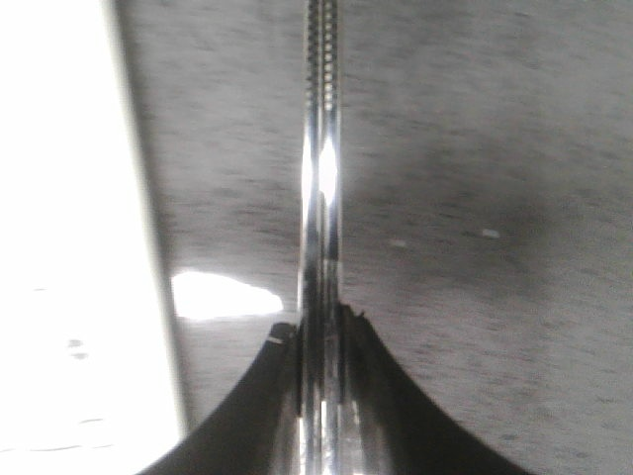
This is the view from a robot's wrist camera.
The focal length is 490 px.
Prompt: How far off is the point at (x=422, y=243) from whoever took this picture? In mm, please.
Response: 205 millimeters

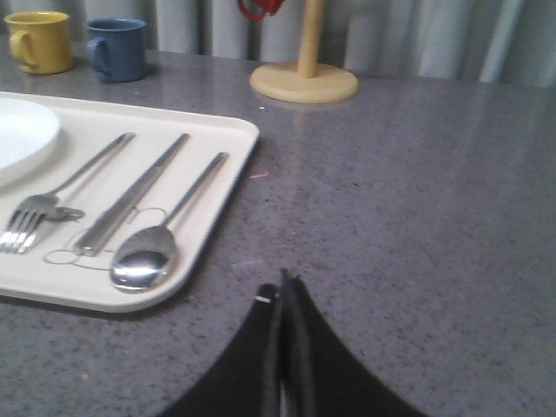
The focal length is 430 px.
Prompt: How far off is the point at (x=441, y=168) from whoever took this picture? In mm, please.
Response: 404 millimeters

